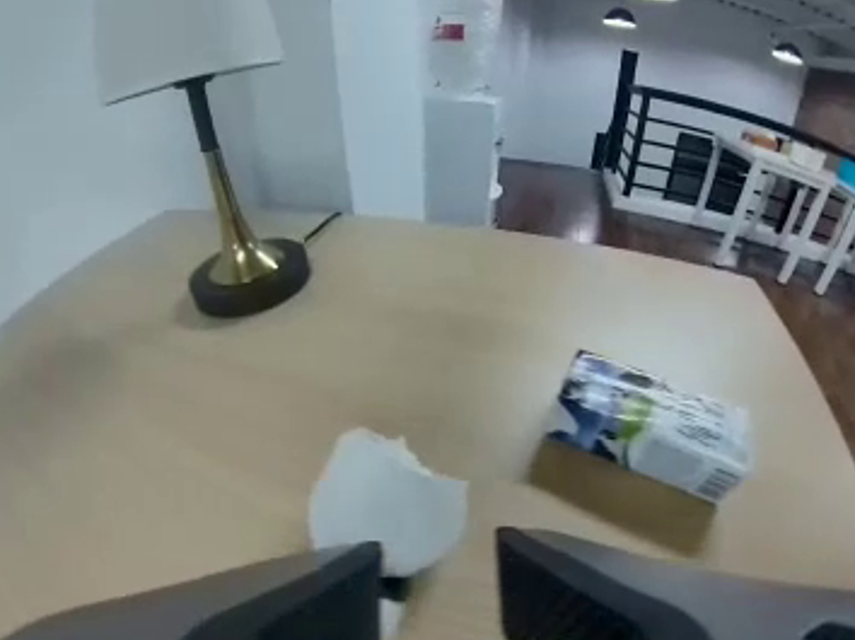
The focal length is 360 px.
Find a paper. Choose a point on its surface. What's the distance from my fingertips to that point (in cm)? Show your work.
Where the fingertips would meet: pixel (460, 526), depth ≈ 11.0 cm
Paper: pixel (390, 501), depth ≈ 13.5 cm
Ahead = object depth - fingertip depth = 13.5 - 11.0 = 2.5 cm
Right of the fingertips ≈ -2.6 cm
Down from the fingertips ≈ 0.2 cm
Total distance = √(ahead² + right² + down²) = √(2.5² + (-2.6)² + 0.2²) = 3.6 cm
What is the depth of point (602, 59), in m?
3.370
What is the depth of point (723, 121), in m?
2.550
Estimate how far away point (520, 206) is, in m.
2.691
